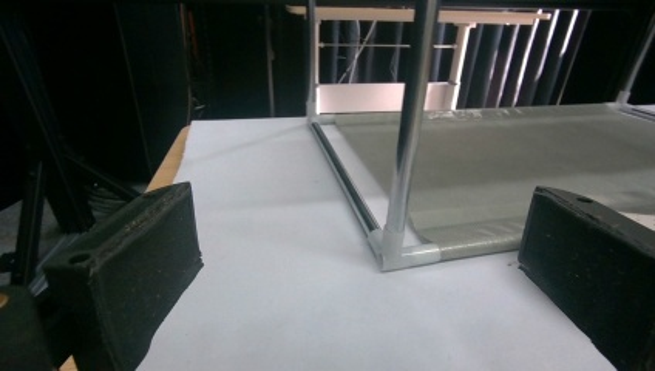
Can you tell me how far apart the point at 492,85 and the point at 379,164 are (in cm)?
178.4

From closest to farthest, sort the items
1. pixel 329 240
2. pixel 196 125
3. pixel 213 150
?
pixel 329 240
pixel 213 150
pixel 196 125

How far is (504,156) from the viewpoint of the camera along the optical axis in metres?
0.331

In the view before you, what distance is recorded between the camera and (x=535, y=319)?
0.160 metres

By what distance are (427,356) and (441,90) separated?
169.9 cm

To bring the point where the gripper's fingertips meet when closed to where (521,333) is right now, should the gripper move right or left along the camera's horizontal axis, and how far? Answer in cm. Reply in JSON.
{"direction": "right", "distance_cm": 7.9}

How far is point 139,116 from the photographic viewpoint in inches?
51.04

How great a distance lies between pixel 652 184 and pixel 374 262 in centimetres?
27.1

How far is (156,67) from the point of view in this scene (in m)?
1.260

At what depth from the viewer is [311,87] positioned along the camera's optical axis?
1.276 feet

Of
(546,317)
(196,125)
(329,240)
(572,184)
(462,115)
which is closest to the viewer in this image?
(546,317)

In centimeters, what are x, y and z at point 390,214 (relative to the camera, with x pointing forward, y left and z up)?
(17.8, -3.3, -1.5)

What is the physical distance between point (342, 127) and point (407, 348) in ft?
0.953

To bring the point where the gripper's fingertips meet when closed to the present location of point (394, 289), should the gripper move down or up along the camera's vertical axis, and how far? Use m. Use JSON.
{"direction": "down", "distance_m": 0.047}

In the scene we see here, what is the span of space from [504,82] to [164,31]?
5.369 feet

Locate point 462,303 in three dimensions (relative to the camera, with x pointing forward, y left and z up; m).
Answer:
(0.168, -0.068, -0.059)

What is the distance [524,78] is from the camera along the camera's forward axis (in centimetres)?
172.7

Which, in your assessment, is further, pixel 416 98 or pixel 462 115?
pixel 462 115

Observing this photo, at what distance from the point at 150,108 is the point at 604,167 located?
4.641 ft

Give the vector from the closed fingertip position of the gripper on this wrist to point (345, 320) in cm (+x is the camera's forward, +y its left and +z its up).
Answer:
(4.3, 0.1, -5.6)

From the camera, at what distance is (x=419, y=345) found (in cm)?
14.5

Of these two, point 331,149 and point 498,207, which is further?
point 331,149

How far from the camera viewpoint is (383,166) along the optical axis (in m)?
0.305

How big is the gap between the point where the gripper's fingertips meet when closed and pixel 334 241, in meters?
0.099

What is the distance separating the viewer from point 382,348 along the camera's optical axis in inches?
5.66

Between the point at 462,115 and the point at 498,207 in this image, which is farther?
the point at 462,115

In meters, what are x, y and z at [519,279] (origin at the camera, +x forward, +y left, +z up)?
(0.185, -0.106, -0.052)
